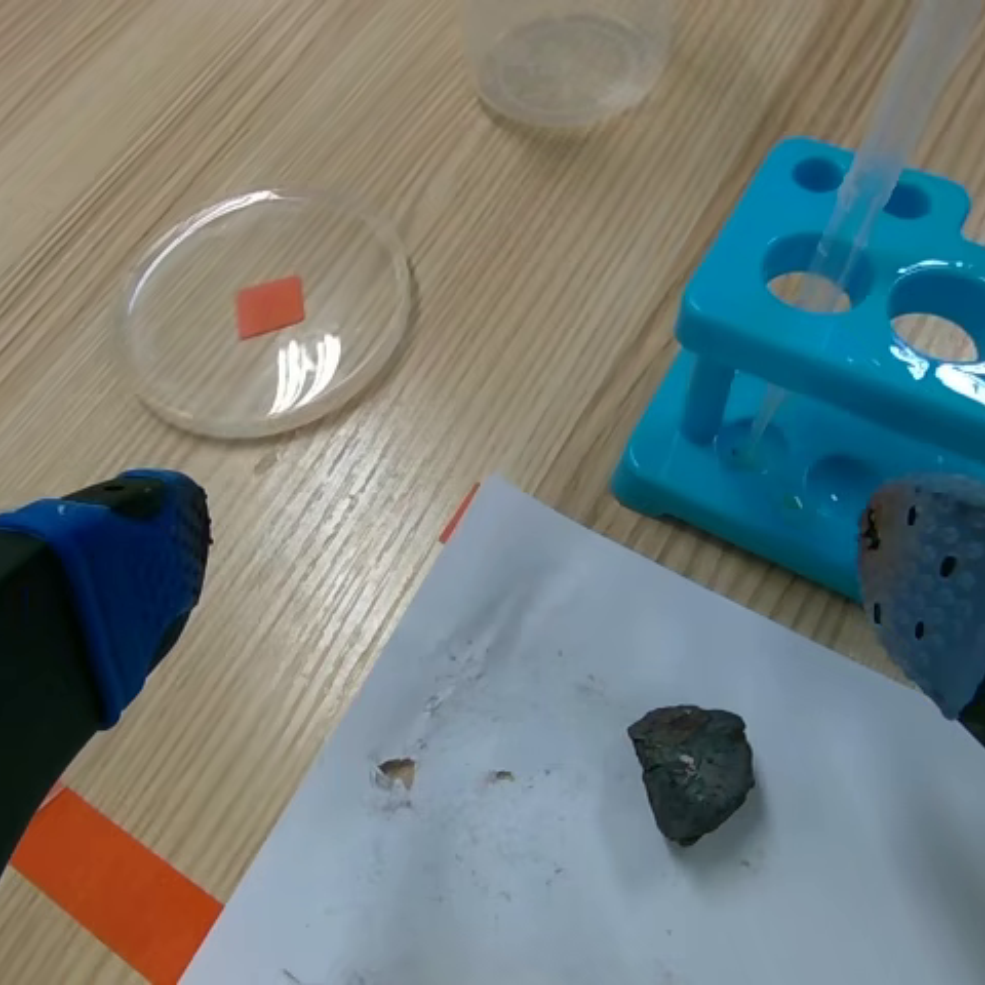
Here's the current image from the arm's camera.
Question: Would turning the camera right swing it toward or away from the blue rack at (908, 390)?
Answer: toward

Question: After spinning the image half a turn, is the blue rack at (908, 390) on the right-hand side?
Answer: no

